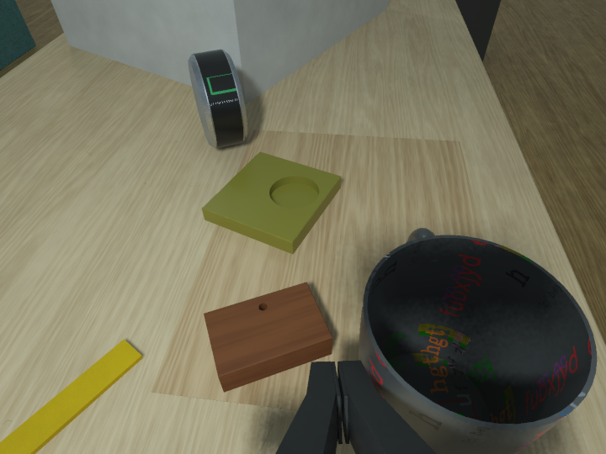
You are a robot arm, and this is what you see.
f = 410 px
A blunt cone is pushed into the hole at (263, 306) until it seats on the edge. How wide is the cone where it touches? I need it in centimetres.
0.5
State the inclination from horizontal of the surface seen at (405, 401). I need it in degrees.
89
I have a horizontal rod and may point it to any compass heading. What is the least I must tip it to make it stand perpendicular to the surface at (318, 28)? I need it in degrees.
0
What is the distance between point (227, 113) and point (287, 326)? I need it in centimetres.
19.9
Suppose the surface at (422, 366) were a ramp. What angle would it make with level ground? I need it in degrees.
0
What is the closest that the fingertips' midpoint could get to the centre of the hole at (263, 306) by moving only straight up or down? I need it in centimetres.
7.9
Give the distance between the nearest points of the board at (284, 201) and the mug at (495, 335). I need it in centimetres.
8.5
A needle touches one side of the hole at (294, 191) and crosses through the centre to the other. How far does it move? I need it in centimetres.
4.1
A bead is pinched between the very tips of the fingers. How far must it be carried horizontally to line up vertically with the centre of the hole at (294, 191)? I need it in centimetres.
18.6
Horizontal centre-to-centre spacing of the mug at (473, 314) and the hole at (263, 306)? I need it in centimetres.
10.5
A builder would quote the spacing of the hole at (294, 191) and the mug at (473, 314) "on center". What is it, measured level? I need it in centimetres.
18.7
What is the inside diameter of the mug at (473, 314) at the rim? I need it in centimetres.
7.8
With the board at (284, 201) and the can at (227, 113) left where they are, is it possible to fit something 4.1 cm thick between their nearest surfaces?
no
